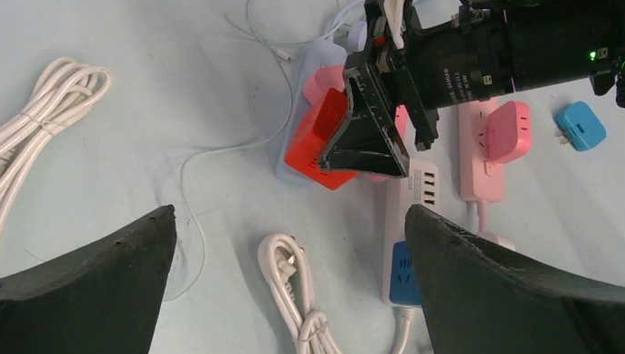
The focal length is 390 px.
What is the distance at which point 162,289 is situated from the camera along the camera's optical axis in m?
0.13

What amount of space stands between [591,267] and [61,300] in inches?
24.10

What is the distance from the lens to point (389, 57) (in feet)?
0.78

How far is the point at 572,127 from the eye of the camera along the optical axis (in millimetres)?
561

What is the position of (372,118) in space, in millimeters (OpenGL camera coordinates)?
(41, 41, -269)

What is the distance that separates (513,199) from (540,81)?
0.30m

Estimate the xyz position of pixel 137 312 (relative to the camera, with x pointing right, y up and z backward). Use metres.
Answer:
(-0.051, -0.040, -0.112)

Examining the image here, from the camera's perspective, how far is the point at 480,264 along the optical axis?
0.300 feet

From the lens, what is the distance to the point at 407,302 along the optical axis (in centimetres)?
37.5

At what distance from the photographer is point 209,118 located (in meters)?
0.41

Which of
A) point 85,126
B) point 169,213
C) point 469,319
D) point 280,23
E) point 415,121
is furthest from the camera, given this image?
point 280,23

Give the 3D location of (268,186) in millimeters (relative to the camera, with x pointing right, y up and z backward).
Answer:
(-48, -9, -412)

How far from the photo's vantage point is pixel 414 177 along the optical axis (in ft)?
1.43

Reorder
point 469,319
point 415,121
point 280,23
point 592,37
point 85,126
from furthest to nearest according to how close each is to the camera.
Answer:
point 280,23
point 85,126
point 415,121
point 592,37
point 469,319

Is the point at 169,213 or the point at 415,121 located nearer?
the point at 169,213

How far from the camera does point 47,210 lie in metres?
0.34

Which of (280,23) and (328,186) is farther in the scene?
(280,23)

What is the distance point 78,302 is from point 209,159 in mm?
327

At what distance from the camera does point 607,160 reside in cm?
58.5

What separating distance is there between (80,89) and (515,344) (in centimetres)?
40.0

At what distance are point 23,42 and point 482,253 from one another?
0.46 m

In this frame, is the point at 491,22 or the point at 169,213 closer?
the point at 169,213

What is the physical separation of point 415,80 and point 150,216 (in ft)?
0.65
